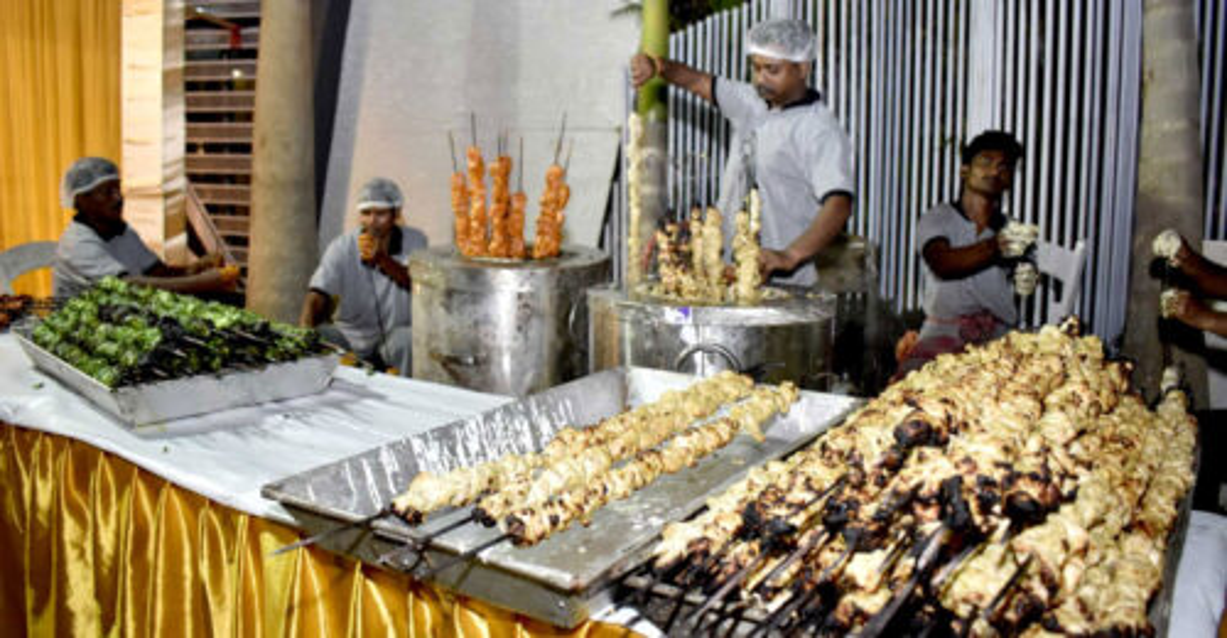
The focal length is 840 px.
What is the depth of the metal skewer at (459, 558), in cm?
163.4
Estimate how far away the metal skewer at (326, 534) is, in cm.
174.7
